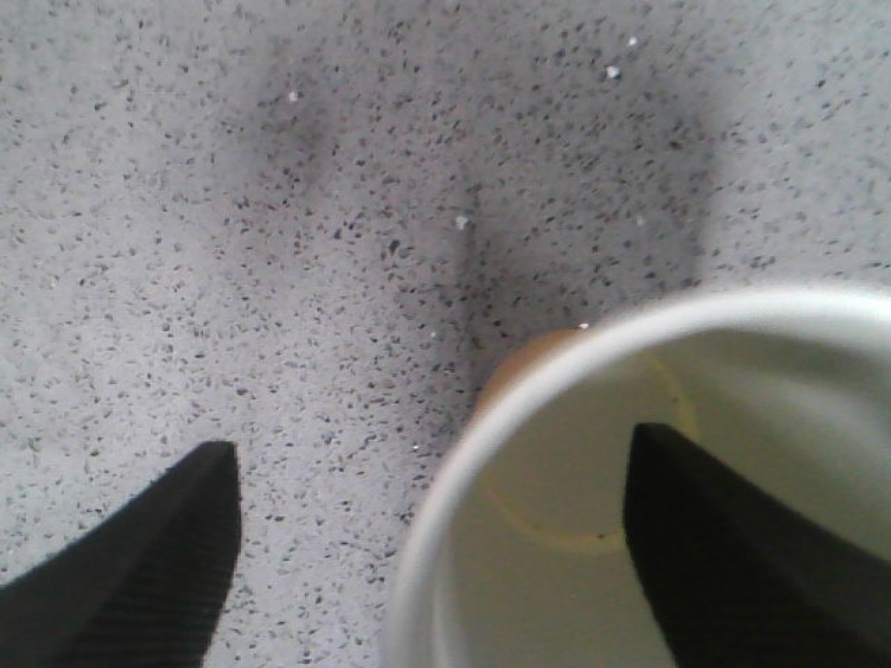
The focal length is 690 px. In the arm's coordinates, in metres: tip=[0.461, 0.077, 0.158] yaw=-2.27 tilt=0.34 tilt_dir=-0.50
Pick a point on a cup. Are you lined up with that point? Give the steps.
Cup: pixel (518, 578)
Where the gripper would land: (444, 395)
Offset right in the picture ≈ 0.021 m
Offset up in the picture ≈ -0.050 m
Picture right, in the arm's axes = (cos(yaw), sin(yaw)) = (cos(-2.27), sin(-2.27)) = (-0.644, -0.765)
Picture up, in the arm's axes = (-sin(yaw), cos(yaw)) = (0.765, -0.644)
Move = offset right × picture right + offset up × picture up = 0.021 × (-0.644, -0.765) + (-0.050) × (0.765, -0.644) = (-0.052, 0.016) m
New position = tip + move = (0.461, 0.077) + (-0.052, 0.016) = (0.409, 0.093) m
Distance to move = √((-0.052)² + 0.016²) = 0.054 m
Lined up (within 0.02 m)? 0.054 ≥ 0.02, so no
